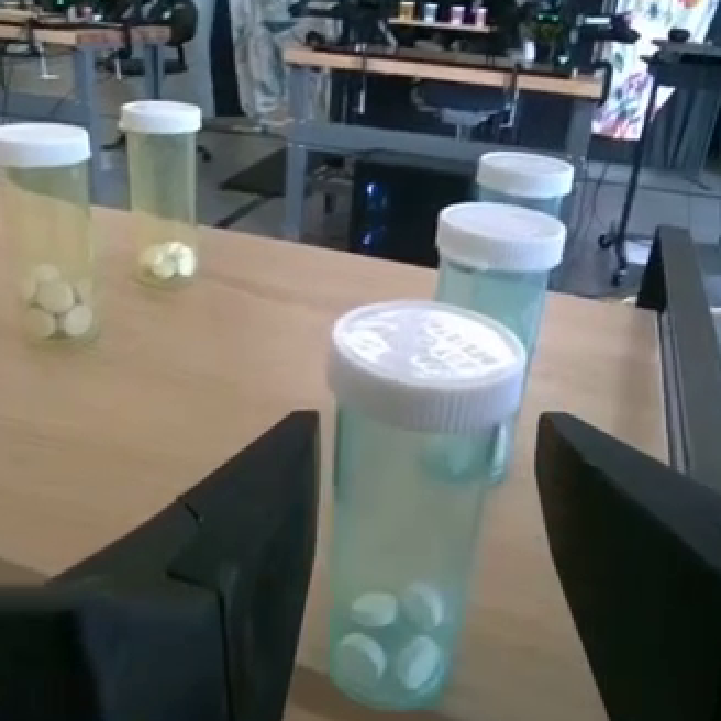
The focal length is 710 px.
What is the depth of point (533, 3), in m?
2.98
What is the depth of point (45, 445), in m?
0.17
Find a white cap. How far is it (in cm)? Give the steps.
Pixel: (427, 361)
Edges: (331, 357), (521, 375)
Span in the image = sqrt((521 - 331)^2 + (375 - 357)^2) = 191 px
True span ≈ 2.5 cm
Depth = focal length * true span / span in the image = 710 * 2.5 / 191 = 9.3 cm
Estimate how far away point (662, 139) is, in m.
3.87
